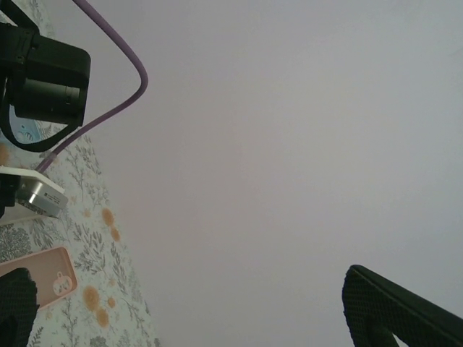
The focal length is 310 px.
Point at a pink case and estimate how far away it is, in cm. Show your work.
Pixel: (49, 267)
Edges: (28, 254), (45, 307)
Apparent size = sqrt((45 - 28)^2 + (307 - 254)^2) = 56 px
Physical size ≈ 7.7 cm
Depth = focal length * physical size / apparent size = 310 * 7.7 / 56 = 42.6 cm
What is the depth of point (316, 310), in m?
0.560
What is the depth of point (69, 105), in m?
0.280
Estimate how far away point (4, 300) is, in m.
0.080
